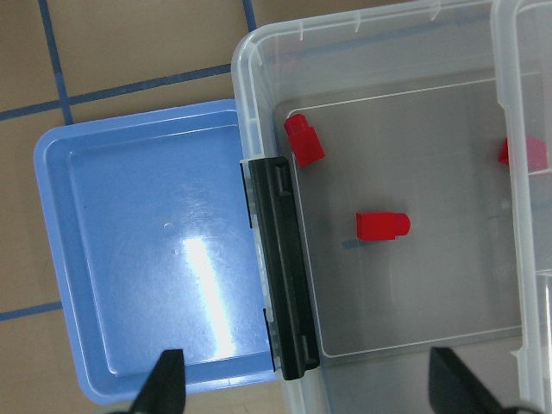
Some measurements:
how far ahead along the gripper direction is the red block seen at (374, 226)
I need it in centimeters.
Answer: 29.9 cm
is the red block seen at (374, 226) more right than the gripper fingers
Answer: yep
